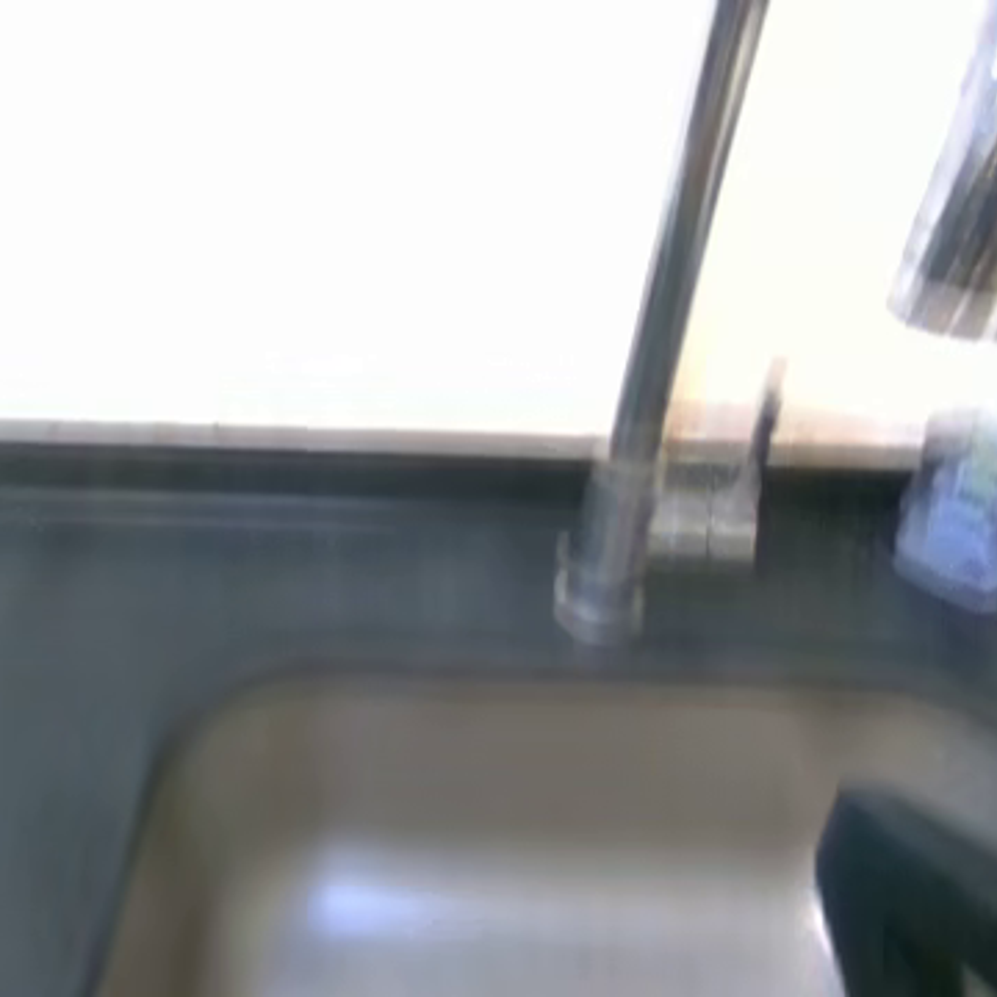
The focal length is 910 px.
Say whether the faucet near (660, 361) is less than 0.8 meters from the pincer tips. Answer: Yes.
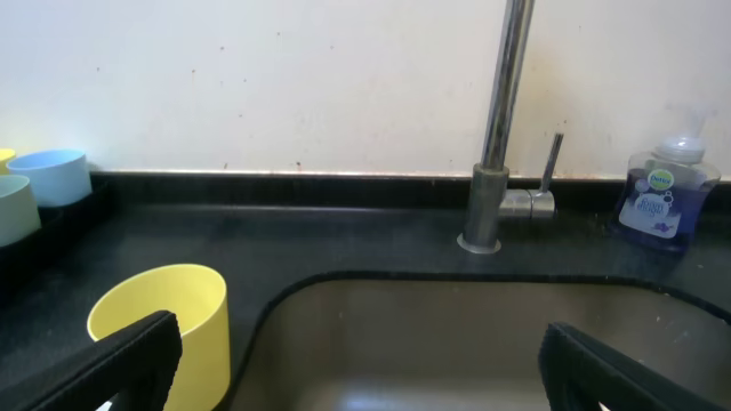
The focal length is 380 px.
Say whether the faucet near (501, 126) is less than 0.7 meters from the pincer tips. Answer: Yes.
